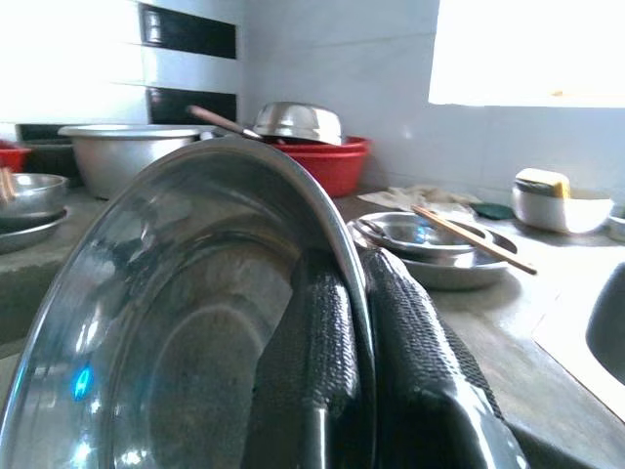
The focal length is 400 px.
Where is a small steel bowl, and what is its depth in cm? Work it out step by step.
Pixel: (285, 119)
Endpoints: (257, 116), (340, 126)
Apparent size = sqrt((340 - 257)**2 + (126 - 116)**2) = 84 px
Actual size ~ 17.2 cm
Distance from the camera = focal length * actual size / apparent size = 400 * 17.2 / 84 = 81.9 cm
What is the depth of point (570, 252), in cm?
51.7
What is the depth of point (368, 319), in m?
0.07
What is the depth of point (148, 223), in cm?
15.9
